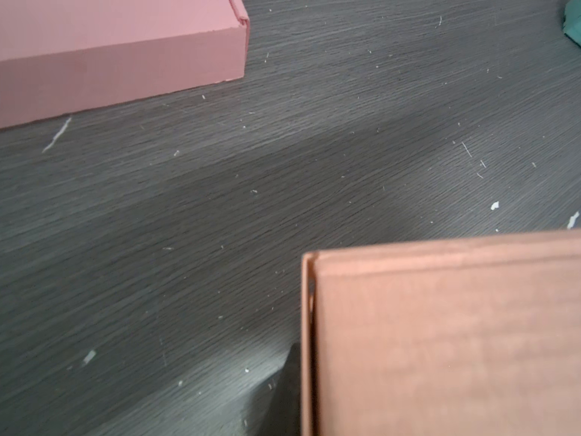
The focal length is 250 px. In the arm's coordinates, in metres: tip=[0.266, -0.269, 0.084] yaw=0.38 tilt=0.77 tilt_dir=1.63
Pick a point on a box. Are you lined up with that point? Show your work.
Box: pixel (479, 343)
Where the gripper would land if lowered straight down: (276, 330)
Offset right in the image ≈ 0.019 m
Offset up in the image ≈ 0.015 m (measured in the arm's xy plane; from this camera angle, the point appears below the landing spot)
Image right, in the arm's axes = (cos(yaw), sin(yaw)) = (cos(0.38), sin(0.38)) = (0.929, 0.371)
Image up, in the arm's axes = (-sin(yaw), cos(yaw)) = (-0.371, 0.929)
Move = offset right × image right + offset up × image up = 0.019 × (0.929, 0.371) + 0.015 × (-0.371, 0.929) = (0.012, 0.021) m
New position = tip + move = (0.266, -0.269) + (0.012, 0.021) = (0.278, -0.248) m
Distance to move = √(0.012² + 0.021²) = 0.024 m
Lined up (within 0.02 m)? 0.024 ≥ 0.02, so no
